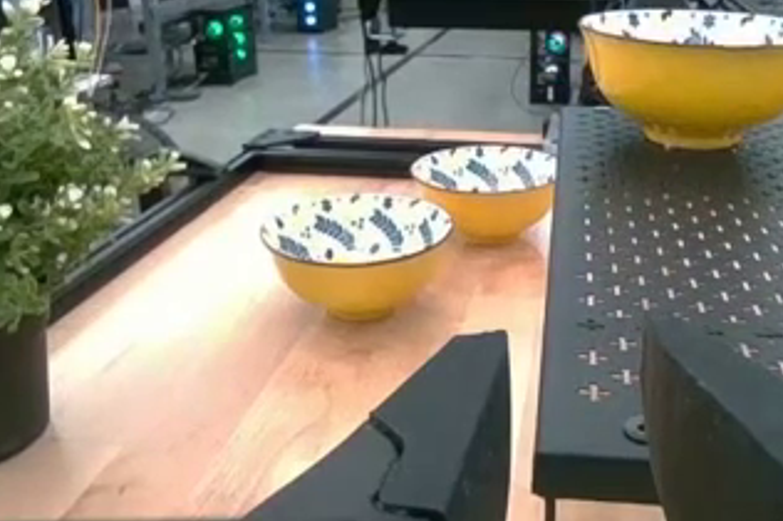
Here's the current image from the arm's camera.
[request] To grasp the bowl at (372, 234), what opening width is needed, in centimeters? Answer in JSON.
[reply] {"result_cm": 10.0}
[request] What's the range from the camera to the bowl at (372, 234), in centimeters? Answer in JSON.
[reply] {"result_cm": 55.1}
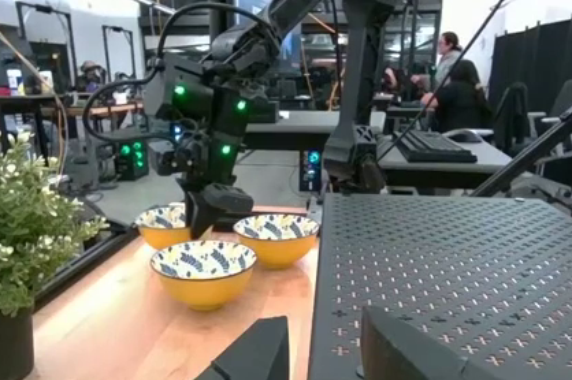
[request] What's the range from the camera to the bowl at (197, 283), in centimeters? Answer in JSON.
[reply] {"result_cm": 46.8}
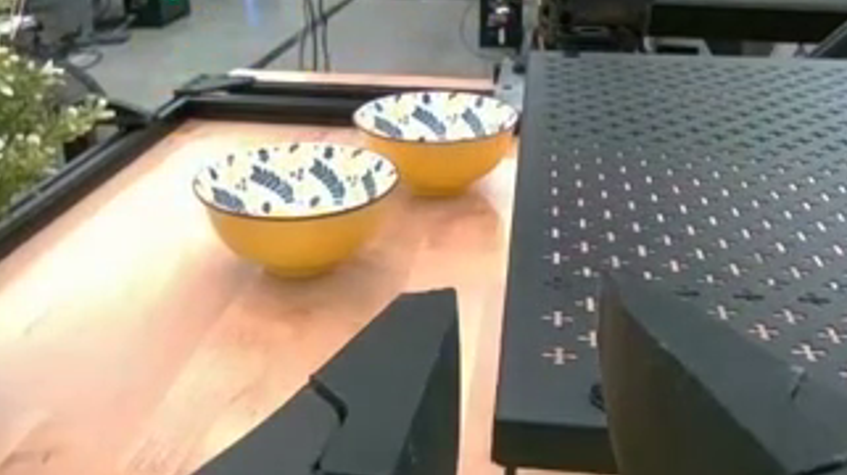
[request] What's the range from the camera to the bowl at (294, 193), in centimeters? Answer in JSON.
[reply] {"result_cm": 55.6}
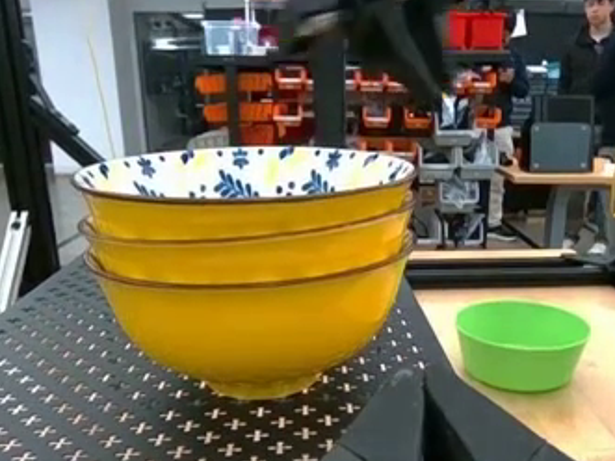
[request] What's the range from the camera to the green bowl at (504, 350), in centimeters? Answer in JSON.
[reply] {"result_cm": 51.9}
